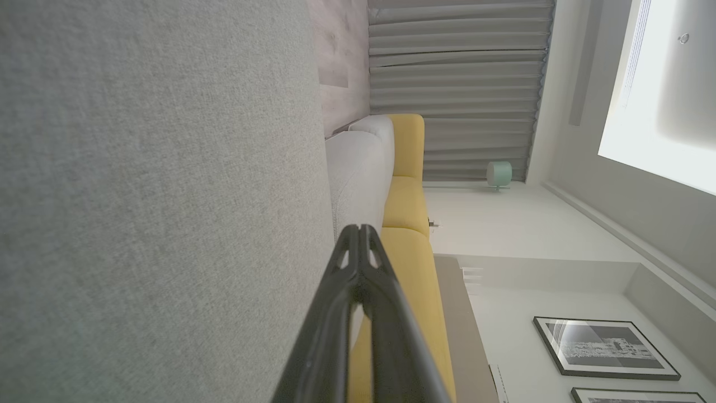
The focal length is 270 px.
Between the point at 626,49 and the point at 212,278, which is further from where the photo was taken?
the point at 626,49

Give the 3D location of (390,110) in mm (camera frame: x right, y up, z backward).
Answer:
(417, 1308, -3453)

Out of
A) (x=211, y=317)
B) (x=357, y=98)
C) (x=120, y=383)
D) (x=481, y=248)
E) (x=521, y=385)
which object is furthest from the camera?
(x=357, y=98)

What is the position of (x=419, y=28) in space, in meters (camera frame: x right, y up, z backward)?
(0.706, 2.107, -3.056)

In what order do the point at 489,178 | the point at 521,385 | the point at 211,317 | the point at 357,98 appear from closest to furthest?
the point at 211,317 → the point at 521,385 → the point at 357,98 → the point at 489,178

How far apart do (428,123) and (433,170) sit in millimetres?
616

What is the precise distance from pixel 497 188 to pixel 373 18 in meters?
2.49

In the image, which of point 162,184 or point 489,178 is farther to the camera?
point 489,178

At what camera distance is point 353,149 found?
3.489ft

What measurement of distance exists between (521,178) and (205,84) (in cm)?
405.3

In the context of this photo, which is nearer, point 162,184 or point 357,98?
point 162,184

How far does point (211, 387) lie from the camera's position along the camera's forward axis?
6.48 inches

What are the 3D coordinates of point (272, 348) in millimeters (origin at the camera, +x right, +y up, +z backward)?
(-74, -117, -235)

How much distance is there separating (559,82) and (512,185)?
1.26 metres

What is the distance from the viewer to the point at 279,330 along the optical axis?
9.77 inches

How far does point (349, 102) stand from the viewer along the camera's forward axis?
2.27 m

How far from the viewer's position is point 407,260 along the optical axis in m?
1.42

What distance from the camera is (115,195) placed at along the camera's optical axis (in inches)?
4.32

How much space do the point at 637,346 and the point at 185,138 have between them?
7.582 feet

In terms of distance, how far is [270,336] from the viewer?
0.23m

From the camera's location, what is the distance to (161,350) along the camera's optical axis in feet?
0.43

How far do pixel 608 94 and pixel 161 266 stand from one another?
3535 mm

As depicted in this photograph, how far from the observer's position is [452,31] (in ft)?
9.90
